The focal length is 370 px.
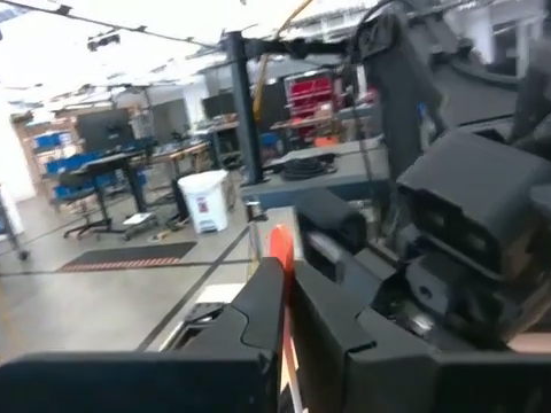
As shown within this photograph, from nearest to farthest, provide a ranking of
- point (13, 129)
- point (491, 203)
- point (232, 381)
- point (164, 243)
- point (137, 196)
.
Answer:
point (232, 381), point (491, 203), point (164, 243), point (137, 196), point (13, 129)

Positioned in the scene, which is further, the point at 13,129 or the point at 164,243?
the point at 13,129

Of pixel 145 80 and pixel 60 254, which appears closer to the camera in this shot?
pixel 60 254

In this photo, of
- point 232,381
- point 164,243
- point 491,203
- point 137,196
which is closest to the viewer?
point 232,381

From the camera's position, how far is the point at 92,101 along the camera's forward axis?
5.260 metres

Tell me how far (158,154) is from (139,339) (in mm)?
2942

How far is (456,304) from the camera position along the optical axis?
0.564 feet

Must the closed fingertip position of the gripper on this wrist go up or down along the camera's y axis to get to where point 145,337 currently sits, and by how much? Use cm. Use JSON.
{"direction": "down", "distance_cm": 78.9}

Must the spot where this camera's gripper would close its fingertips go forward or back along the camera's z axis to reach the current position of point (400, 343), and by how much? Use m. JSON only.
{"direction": "back", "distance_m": 0.048}

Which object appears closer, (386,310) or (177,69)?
(386,310)

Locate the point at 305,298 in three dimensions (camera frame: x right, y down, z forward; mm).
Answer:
(7, 20, 82)

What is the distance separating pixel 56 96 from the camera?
517.7cm

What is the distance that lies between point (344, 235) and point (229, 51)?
85.3 cm

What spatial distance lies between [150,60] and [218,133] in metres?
1.429

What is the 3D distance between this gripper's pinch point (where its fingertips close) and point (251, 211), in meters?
0.939

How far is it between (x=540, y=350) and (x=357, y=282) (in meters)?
0.405

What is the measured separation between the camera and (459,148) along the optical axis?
0.513 ft

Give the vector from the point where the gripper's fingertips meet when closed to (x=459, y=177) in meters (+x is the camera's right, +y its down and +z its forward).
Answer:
(0.069, -0.032, 0.041)

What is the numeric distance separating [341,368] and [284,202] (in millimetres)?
910

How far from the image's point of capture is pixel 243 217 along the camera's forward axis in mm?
4177

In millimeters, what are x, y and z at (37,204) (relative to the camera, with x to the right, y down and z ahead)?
(-3624, -26, 5400)

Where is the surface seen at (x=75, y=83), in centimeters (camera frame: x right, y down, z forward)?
(-289.8, -178.3, 518.3)

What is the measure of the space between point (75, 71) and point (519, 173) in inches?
241.41

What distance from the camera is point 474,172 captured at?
149 millimetres

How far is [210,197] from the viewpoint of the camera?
3.815 meters

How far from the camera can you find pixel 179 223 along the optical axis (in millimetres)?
4361

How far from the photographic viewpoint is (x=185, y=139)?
528.1 cm
